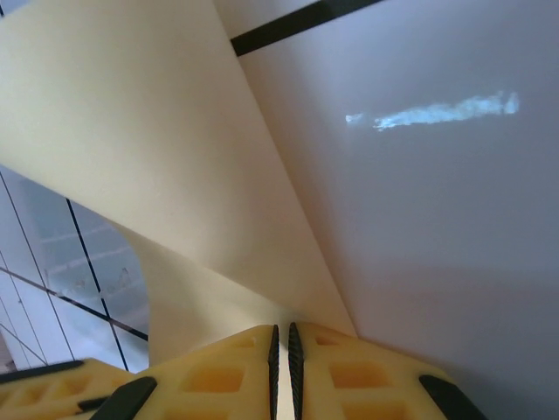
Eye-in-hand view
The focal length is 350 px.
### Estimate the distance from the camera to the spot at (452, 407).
54 mm

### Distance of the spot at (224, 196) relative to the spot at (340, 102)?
41 mm

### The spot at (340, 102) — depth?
65 mm

